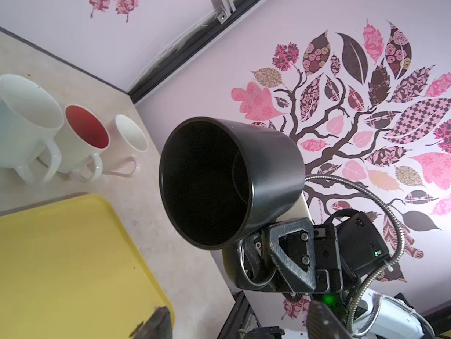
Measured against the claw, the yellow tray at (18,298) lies left.
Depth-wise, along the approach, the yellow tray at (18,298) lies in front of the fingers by 0.129 m.
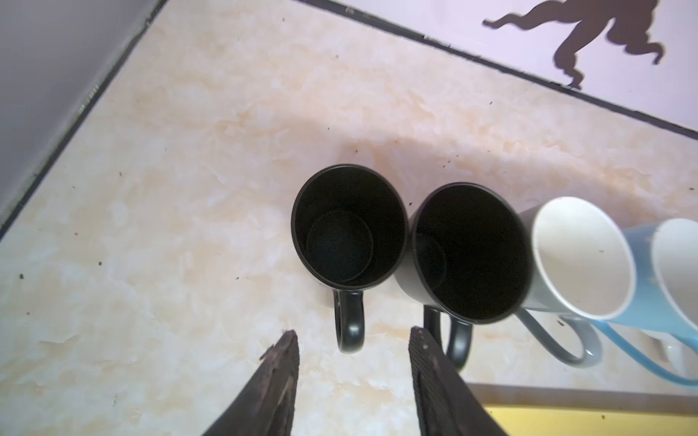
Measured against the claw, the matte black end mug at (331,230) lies left.
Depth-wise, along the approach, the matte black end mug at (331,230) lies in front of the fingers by 0.149 m.
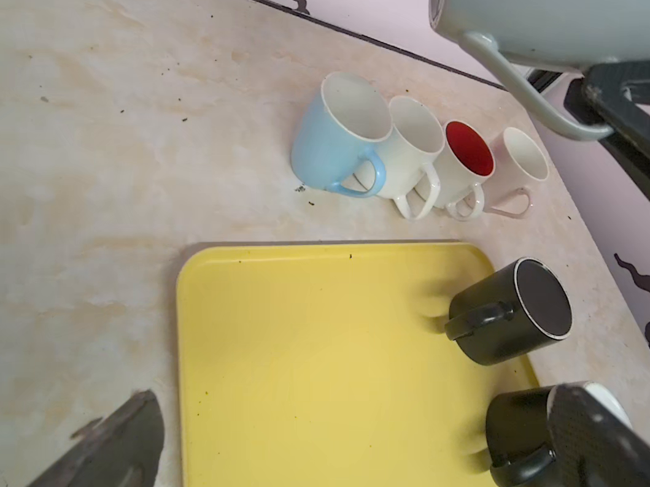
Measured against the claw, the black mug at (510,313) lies right.
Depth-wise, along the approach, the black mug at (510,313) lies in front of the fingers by 0.235 m.
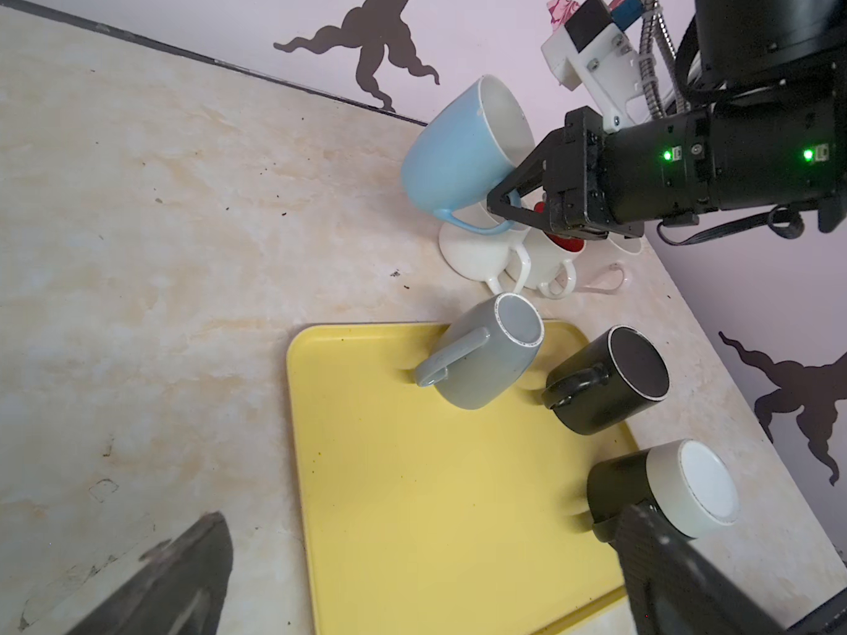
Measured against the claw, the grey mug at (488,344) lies right.
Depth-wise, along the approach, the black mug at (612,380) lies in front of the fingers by 0.263 m.
